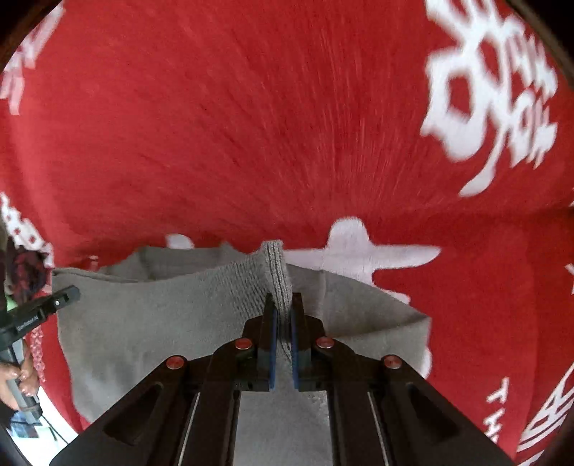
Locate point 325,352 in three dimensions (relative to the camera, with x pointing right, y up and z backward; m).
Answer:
(0.015, -0.038, -0.068)

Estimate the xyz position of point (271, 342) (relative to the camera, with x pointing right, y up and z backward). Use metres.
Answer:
(-0.004, -0.038, -0.076)

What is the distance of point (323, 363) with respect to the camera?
0.067 metres

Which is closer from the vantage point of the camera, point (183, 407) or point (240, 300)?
point (183, 407)

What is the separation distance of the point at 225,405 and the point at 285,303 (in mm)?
65

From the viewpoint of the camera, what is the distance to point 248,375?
0.063 m

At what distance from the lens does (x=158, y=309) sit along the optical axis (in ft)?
0.523

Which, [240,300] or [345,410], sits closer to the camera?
[345,410]

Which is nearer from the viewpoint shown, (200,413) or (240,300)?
(200,413)

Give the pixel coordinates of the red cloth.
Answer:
(251, 107)

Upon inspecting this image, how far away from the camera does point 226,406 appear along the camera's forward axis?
44mm

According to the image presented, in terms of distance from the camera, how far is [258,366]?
0.217 feet

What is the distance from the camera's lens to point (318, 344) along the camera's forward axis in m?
0.072

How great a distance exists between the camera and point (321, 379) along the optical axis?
6.1 centimetres

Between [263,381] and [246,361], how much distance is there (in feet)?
0.035

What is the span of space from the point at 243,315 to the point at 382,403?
101 mm

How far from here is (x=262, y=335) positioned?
81mm
